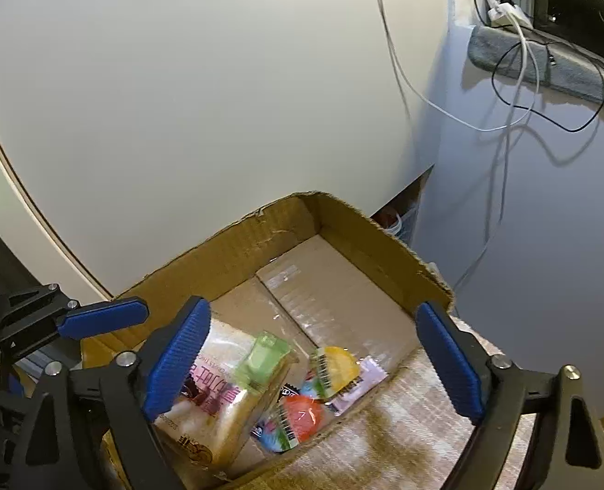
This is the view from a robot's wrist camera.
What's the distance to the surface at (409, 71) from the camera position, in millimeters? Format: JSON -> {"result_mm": 346}
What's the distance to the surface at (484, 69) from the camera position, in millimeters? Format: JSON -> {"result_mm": 344}
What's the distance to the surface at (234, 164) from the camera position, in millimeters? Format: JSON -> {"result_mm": 264}
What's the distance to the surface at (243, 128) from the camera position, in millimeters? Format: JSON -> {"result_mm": 246}
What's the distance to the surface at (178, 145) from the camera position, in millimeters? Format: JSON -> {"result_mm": 212}
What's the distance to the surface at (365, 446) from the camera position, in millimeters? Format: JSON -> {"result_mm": 164}
